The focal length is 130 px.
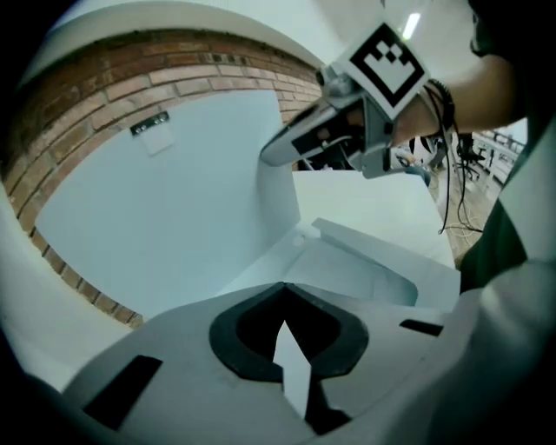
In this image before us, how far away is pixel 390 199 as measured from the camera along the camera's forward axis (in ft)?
0.937

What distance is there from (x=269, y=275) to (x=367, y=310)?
17.9cm

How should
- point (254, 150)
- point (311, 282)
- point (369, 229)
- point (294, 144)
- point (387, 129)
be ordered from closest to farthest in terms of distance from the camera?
point (387, 129) < point (294, 144) < point (254, 150) < point (311, 282) < point (369, 229)

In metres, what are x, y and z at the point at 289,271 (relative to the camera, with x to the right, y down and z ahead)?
(0.017, 0.088, 0.219)

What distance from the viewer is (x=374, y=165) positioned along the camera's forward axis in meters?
0.136

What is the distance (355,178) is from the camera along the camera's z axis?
416mm

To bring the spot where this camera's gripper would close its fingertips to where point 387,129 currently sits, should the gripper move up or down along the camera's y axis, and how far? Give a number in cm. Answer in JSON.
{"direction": "up", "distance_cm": 13.6}

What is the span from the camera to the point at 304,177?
1.769ft

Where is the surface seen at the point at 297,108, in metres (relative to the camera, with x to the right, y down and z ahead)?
(0.106, -0.679, 0.642)

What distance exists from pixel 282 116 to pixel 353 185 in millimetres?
506

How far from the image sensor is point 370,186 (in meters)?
0.356

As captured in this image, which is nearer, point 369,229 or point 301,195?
point 369,229

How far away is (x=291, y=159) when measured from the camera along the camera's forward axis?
150 millimetres

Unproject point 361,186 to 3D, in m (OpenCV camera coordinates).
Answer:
(0.259, -0.109, 0.369)

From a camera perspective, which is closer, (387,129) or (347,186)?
(387,129)

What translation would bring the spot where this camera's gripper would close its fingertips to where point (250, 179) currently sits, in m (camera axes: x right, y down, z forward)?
(-0.048, -0.110, 0.062)

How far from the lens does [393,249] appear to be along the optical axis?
0.500ft

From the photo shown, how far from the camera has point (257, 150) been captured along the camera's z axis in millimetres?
164

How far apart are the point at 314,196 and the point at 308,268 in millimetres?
246

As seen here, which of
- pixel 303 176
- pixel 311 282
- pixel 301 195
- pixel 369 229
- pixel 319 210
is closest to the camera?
pixel 311 282

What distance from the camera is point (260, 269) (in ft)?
0.729

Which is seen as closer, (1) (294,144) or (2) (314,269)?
(1) (294,144)

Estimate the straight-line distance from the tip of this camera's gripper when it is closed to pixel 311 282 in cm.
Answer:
10.5

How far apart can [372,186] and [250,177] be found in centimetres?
37.7

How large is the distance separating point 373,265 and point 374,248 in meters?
0.052

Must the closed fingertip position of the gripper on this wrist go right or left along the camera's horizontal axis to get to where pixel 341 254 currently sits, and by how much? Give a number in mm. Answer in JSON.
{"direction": "right", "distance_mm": 103}

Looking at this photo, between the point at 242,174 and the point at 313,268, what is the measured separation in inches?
7.27
